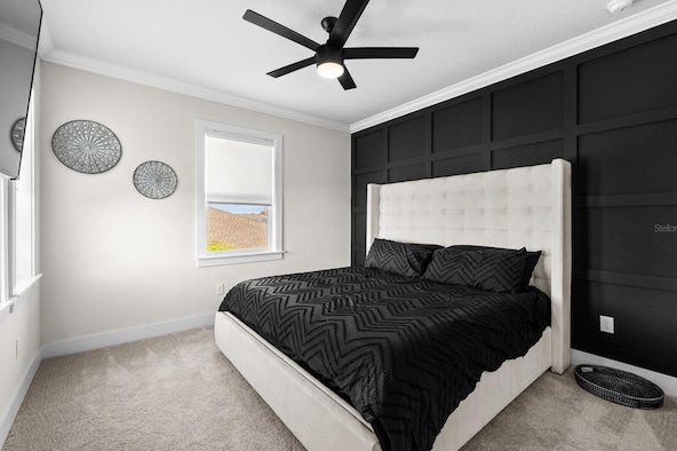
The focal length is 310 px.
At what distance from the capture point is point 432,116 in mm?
3727

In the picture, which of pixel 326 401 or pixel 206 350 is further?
pixel 206 350

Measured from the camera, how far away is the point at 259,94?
3536 mm

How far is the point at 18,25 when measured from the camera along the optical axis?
132 cm

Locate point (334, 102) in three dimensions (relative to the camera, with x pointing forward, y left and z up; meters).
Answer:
(3.84, 0.06, 1.51)

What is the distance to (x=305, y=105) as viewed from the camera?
3915 millimetres

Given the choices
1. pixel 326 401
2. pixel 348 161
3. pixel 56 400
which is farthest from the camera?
pixel 348 161

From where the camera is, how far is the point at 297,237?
13.9 feet

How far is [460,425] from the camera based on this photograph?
1.56m

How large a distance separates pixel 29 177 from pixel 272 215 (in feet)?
7.50

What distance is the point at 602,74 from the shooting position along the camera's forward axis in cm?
254

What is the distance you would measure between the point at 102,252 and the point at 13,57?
1.99 meters

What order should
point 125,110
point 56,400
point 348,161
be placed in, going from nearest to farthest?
point 56,400 → point 125,110 → point 348,161

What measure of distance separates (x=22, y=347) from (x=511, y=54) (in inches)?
174

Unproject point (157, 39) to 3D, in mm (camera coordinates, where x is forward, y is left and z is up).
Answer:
(2472, 1461, 1496)

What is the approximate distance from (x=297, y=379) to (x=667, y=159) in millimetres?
2891

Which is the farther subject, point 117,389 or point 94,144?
point 94,144

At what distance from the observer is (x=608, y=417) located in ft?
6.29

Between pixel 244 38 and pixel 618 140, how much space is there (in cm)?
302

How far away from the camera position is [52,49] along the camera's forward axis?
253cm

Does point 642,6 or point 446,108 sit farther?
point 446,108

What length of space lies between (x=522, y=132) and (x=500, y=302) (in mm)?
1773

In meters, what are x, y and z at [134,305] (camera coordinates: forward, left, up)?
(3.01, 2.02, -0.78)
